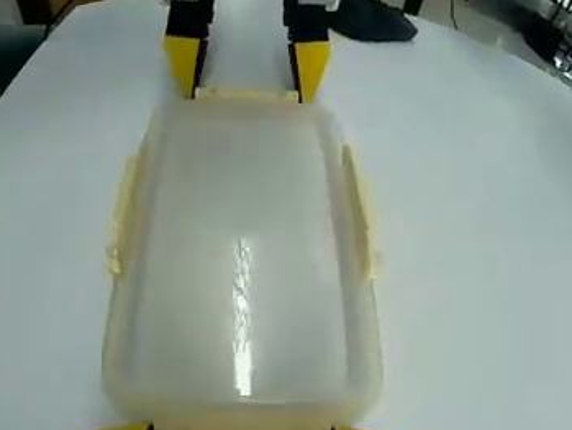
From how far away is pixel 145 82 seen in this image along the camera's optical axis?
0.224 meters

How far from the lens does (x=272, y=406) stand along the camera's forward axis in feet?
0.367

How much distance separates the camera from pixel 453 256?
17.6 cm

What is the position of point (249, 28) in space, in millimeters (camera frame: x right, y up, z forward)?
(-27, 175, 289)

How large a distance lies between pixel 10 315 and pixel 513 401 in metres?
0.259

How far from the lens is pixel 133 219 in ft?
0.503

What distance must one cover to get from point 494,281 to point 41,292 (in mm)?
240

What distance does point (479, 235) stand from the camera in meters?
0.189

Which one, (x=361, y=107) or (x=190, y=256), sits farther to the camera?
(x=361, y=107)

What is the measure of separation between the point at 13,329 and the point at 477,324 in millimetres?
231

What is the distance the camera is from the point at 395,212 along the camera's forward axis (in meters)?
0.186

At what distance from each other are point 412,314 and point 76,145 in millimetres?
212

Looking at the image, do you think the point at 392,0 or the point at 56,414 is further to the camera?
the point at 392,0

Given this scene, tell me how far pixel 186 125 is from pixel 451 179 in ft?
0.564

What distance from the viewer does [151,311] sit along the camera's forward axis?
134 millimetres

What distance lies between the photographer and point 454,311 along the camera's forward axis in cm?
15.8

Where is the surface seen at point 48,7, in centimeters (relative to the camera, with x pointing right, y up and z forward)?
(-121.7, 121.5, 131.1)

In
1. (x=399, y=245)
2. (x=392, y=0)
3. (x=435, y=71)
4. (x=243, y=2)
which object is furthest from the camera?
(x=392, y=0)

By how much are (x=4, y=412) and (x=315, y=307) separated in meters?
0.150

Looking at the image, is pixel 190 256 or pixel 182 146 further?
pixel 182 146

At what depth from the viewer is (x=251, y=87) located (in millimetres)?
231

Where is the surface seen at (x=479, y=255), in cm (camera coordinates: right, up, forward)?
(11.5, -2.0, 18.0)

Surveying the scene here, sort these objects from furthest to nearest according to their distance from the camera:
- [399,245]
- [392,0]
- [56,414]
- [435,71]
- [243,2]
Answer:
[392,0], [243,2], [435,71], [399,245], [56,414]
